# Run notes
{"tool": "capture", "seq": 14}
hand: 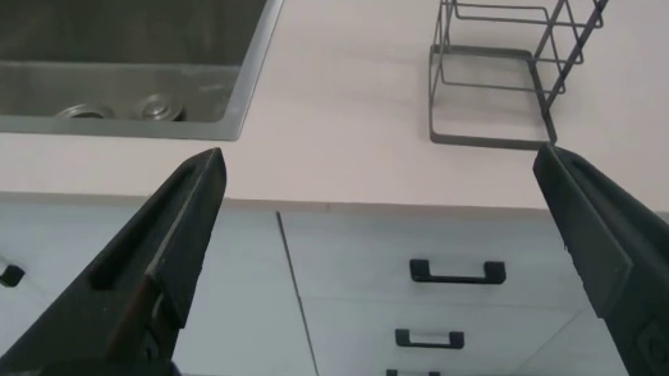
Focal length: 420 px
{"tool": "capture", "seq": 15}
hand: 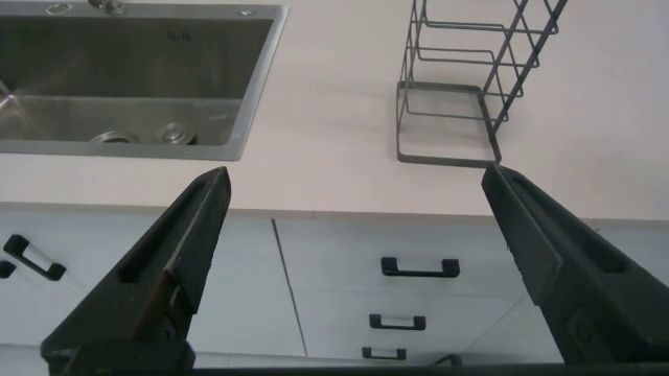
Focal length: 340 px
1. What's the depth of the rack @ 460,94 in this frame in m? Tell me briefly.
I'd say 0.498 m.
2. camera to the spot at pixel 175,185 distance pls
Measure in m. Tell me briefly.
It's about 0.377 m away.
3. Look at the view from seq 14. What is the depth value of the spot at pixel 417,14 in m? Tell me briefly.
It's roughly 0.561 m from the lens.
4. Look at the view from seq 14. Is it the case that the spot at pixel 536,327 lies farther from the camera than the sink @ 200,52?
no
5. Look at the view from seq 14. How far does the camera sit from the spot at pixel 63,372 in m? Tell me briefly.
Its depth is about 0.065 m.
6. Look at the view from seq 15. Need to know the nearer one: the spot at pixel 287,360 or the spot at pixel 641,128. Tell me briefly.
I'd say the spot at pixel 641,128.
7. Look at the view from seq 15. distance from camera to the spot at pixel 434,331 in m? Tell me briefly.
Roughly 0.672 m from the viewpoint.
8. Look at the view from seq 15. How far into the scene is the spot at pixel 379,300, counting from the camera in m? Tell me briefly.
Depth: 0.540 m.
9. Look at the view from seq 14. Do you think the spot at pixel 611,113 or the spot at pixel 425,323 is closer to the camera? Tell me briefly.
the spot at pixel 611,113
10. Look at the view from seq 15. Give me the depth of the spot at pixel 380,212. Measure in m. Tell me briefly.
I'd say 0.357 m.
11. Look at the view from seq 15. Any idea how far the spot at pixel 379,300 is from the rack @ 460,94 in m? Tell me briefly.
It comes to 0.338 m.
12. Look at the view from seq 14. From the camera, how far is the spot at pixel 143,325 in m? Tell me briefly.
That's 0.080 m.
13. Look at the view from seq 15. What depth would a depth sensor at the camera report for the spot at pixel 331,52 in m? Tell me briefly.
The camera is 0.571 m from the spot at pixel 331,52.
